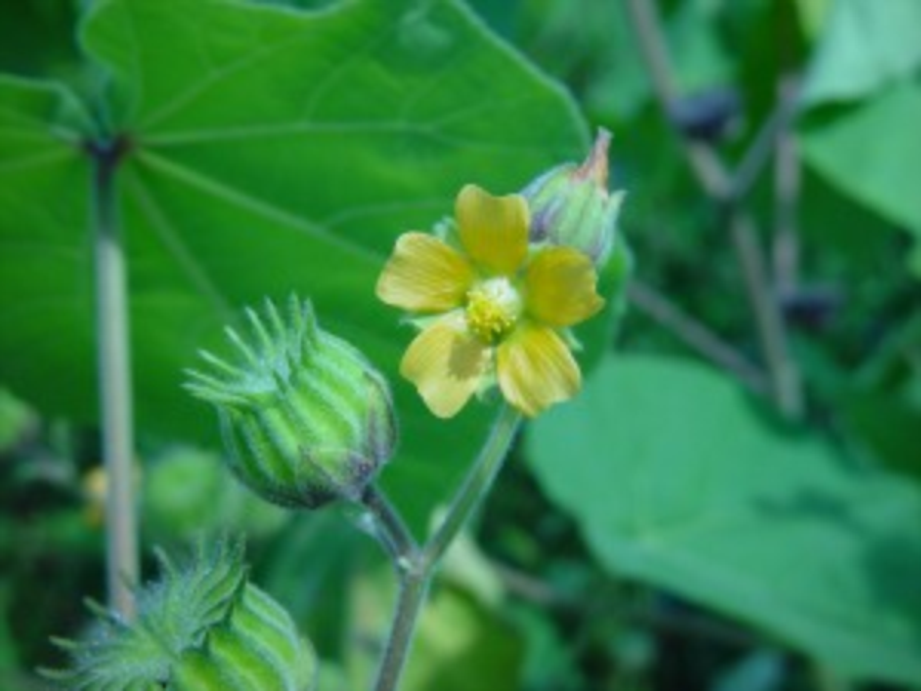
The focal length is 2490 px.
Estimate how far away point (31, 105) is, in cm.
29.1
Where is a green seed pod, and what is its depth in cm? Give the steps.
Pixel: (300, 410)
Edges: (231, 329), (361, 490)
Span in the image = sqrt((361 - 231)**2 + (490 - 329)**2) = 207 px
Physical span ~ 1.9 cm
Distance = focal length * physical span / span in the image = 2490 * 1.9 / 207 = 22.9 cm
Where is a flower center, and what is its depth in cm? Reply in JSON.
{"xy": [493, 309], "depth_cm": 24.0}
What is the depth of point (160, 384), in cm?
33.4
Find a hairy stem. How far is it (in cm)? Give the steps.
Pixel: (112, 380)
Edges: (103, 145), (126, 614)
Span in the image = sqrt((126 - 103)**2 + (614 - 145)**2) = 470 px
Physical span ~ 5.5 cm
Distance = focal length * physical span / span in the image = 2490 * 5.5 / 470 = 29.1 cm
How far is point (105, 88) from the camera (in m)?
0.30
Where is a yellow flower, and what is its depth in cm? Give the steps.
Pixel: (491, 309)
Edges: (458, 195), (538, 410)
Span in the image = sqrt((538 - 458)**2 + (410 - 195)**2) = 229 px
Physical span ~ 2.2 cm
Distance = focal length * physical span / span in the image = 2490 * 2.2 / 229 = 23.9 cm
